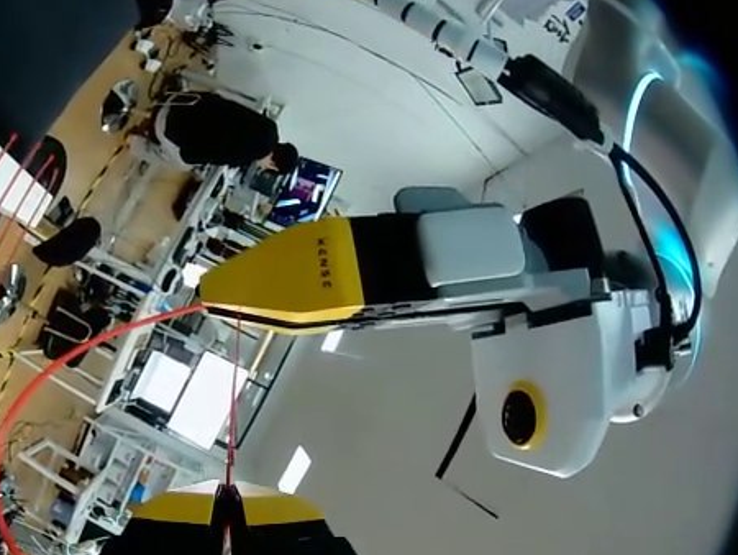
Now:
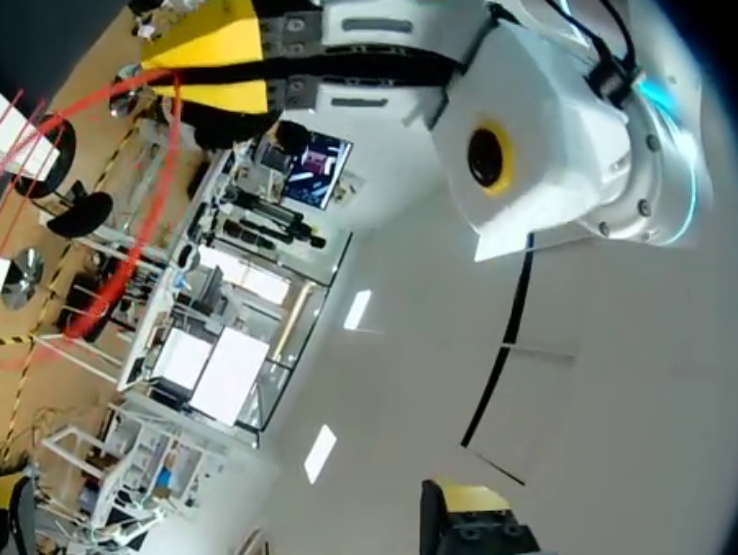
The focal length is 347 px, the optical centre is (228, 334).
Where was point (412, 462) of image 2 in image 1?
[388, 490]
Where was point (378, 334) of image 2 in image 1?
[356, 358]
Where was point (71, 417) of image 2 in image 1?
[47, 431]
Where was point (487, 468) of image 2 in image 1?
[462, 500]
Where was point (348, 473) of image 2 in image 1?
[322, 497]
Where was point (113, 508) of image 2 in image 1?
[88, 521]
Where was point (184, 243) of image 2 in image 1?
[168, 267]
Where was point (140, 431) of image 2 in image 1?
[115, 445]
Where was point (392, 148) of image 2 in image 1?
[380, 175]
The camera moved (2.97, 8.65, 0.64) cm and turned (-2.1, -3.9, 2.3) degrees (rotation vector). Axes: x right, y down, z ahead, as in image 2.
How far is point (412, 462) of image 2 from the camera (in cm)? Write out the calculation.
Same point in image 1: (388, 490)
Lens distortion: too large to triangulate
Depth ≈ 193.9 cm
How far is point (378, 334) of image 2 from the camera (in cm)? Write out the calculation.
Same point in image 1: (356, 358)
Lens distortion: too large to triangulate
Depth ≈ 366.6 cm
